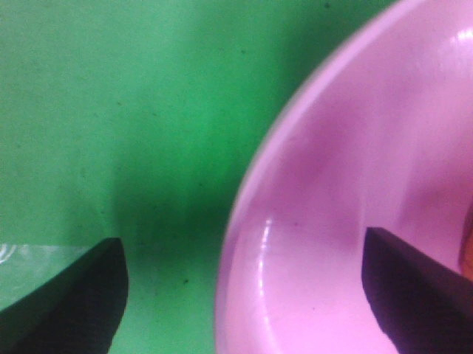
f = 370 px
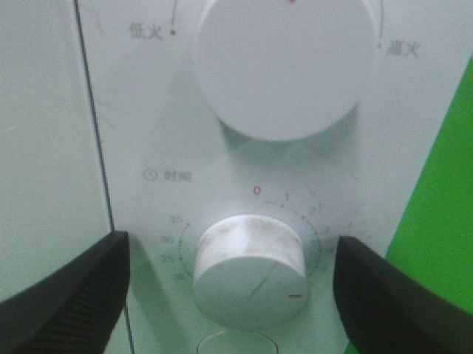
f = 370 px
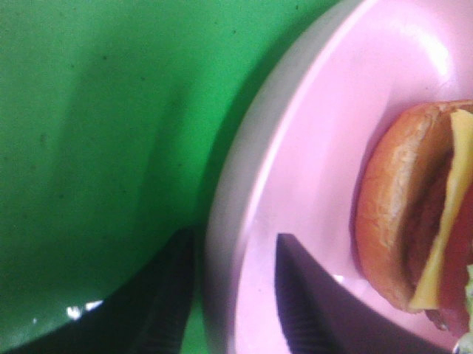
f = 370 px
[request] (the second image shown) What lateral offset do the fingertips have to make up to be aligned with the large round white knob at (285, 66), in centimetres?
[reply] 1 cm right.
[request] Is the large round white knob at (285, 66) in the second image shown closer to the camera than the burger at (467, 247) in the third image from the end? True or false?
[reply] True.
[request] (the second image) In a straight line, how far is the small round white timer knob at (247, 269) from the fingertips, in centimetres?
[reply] 1 cm.
